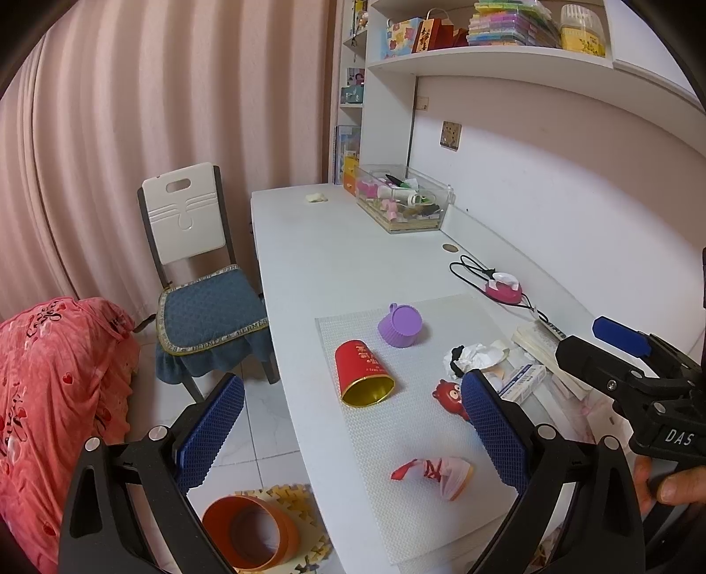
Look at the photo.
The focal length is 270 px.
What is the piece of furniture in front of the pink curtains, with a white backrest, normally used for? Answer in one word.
Sitting
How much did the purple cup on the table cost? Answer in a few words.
Can't tell from the photo
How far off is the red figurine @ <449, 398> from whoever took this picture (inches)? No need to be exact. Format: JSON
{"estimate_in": 13}
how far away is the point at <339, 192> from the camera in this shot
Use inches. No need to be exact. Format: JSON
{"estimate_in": 42}
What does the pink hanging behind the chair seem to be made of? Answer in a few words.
Fabric
